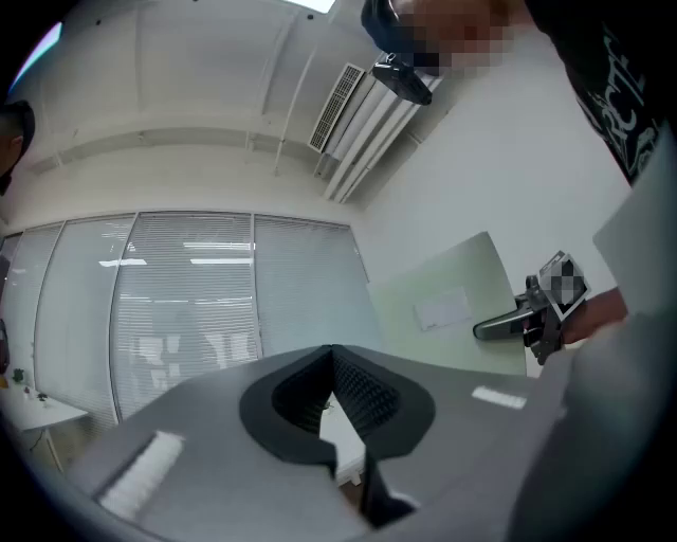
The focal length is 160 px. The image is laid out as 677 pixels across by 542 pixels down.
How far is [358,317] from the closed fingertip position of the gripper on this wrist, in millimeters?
1349

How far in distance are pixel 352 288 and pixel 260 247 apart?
2.972 feet

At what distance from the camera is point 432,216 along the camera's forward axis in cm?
132.3

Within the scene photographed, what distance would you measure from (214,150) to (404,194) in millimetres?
2369

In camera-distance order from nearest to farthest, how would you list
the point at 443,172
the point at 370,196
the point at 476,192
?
the point at 476,192 < the point at 443,172 < the point at 370,196

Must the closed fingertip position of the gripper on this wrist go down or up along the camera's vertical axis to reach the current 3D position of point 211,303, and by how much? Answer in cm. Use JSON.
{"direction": "down", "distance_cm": 16.7}

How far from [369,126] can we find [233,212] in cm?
151.1

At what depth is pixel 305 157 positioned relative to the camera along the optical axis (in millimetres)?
2079

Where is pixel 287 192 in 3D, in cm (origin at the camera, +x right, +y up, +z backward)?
(-57.8, 88.4, -165.5)

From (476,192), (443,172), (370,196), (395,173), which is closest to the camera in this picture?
(476,192)

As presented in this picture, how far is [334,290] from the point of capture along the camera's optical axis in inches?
55.35

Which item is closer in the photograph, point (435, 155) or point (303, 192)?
point (435, 155)

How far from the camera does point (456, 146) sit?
3.628 ft

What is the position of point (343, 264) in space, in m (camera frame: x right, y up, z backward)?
(0.049, 0.061, -1.594)

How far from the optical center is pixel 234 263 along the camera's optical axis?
1079 mm

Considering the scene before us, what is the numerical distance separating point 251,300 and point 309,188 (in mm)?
1505

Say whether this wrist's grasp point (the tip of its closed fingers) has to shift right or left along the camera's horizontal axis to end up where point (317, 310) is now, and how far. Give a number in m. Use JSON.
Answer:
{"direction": "left", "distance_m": 0.172}

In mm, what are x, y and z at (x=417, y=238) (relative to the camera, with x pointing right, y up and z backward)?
(759, 304, -1430)

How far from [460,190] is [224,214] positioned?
6.787 ft

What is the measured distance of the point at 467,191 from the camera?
1.05m

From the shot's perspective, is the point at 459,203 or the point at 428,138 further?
the point at 428,138

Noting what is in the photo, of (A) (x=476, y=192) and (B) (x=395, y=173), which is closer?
(A) (x=476, y=192)

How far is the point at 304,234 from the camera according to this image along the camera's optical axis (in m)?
1.53

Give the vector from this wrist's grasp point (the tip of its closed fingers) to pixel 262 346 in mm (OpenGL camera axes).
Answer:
(-508, -455, -833)

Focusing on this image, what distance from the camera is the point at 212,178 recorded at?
1.26 m

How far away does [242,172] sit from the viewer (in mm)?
1478

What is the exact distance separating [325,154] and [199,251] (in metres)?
1.83
